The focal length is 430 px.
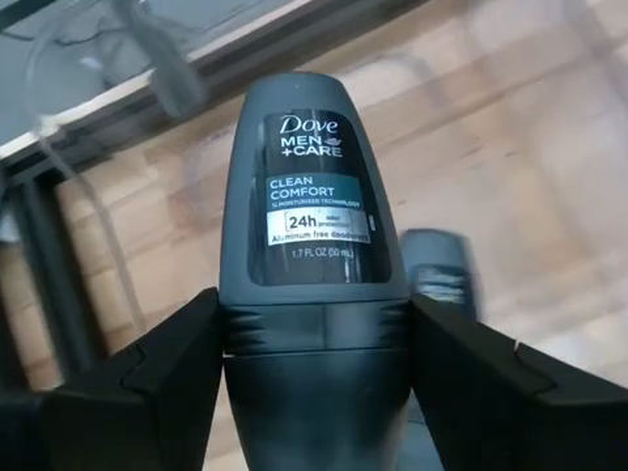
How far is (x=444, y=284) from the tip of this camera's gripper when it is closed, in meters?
0.092

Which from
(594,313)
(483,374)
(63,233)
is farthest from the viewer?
(63,233)

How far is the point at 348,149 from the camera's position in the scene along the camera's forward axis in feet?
0.354

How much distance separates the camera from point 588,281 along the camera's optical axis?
0.208 m

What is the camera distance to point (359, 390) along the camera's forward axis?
0.086 meters

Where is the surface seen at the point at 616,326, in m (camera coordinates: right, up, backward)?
(0.138, -0.042, -0.205)

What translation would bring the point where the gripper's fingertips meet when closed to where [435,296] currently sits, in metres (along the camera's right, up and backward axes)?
(0.050, -0.005, -0.072)

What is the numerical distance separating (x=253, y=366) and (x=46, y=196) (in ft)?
0.674

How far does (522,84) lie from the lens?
22.1 centimetres

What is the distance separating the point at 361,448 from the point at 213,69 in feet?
0.648

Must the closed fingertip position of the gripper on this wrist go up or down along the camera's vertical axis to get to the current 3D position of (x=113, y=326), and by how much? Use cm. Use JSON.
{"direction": "down", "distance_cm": 3.1}

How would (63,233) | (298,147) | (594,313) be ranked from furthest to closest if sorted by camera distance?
(63,233)
(594,313)
(298,147)

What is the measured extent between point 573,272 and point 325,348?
0.563 feet

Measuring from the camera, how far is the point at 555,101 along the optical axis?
0.718 feet

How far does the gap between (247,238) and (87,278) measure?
18.3cm

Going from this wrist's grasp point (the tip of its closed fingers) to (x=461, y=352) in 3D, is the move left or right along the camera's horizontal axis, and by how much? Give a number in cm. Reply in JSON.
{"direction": "right", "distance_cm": 2.7}

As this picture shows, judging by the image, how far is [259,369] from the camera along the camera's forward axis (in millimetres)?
86

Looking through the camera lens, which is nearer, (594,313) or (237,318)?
(237,318)

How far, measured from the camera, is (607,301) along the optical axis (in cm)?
20.6

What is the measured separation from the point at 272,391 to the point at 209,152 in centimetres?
17.6

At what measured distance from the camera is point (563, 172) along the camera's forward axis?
0.705 feet

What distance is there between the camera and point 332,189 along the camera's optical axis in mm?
99

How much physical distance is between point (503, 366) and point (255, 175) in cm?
6.4

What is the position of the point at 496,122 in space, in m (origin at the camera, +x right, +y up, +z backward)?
(0.091, 0.057, -0.221)

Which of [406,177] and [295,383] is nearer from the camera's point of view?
[295,383]

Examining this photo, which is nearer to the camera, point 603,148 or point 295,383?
point 295,383

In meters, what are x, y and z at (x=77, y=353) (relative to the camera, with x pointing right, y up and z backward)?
(-0.123, -0.062, -0.209)
